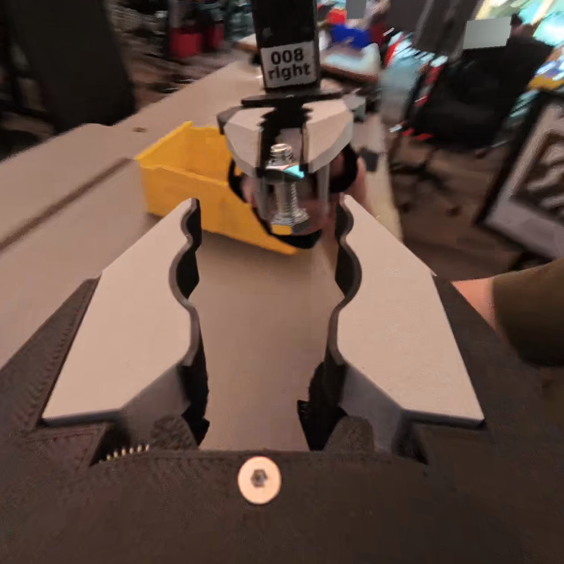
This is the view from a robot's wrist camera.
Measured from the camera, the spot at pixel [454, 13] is 148.7 cm away.
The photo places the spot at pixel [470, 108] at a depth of 199.2 cm.
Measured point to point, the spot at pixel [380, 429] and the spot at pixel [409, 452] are 0.6 cm apart.
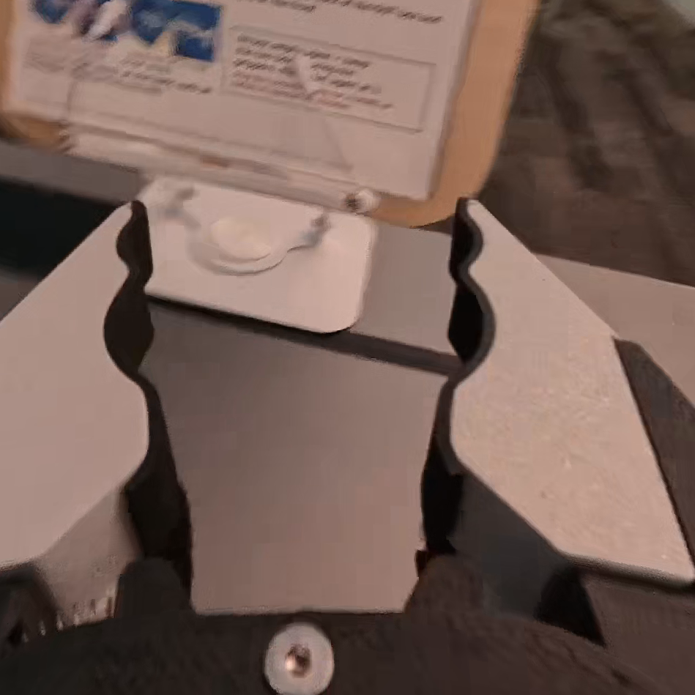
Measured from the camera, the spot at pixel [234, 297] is 47.6 cm away.
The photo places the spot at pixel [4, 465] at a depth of 7.1 cm.
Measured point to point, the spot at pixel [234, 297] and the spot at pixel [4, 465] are 41.2 cm apart.
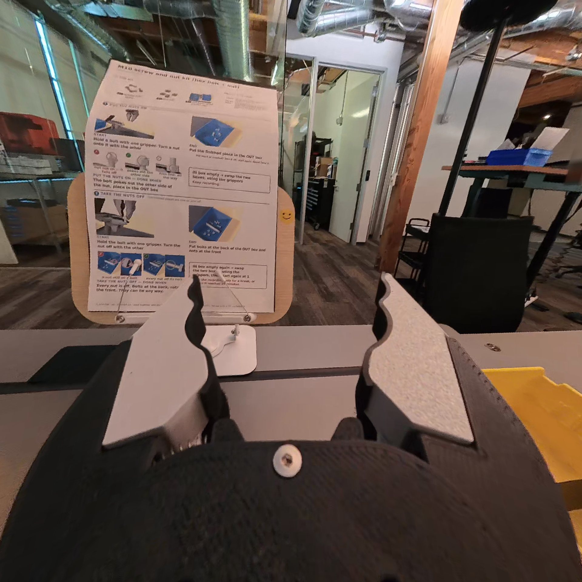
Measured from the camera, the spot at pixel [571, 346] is 70.6 cm away.
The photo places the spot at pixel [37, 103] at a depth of 344.1 cm.
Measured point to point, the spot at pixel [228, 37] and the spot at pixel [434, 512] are 533.1 cm apart.
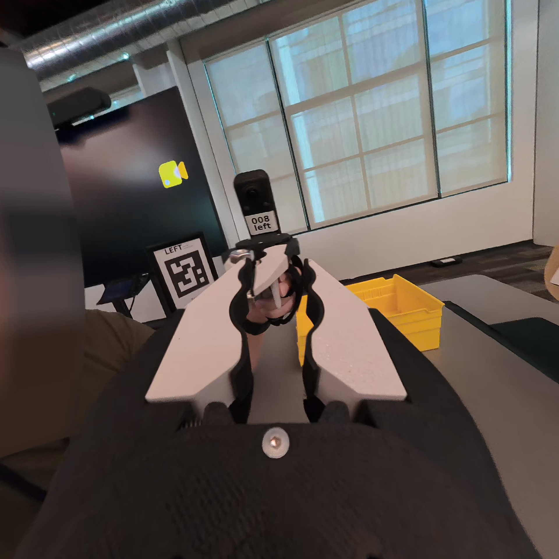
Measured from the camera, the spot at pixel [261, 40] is 246.2 cm away.
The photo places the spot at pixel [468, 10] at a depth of 226.0 cm.
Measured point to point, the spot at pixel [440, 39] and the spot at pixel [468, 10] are 30.0 cm apart.
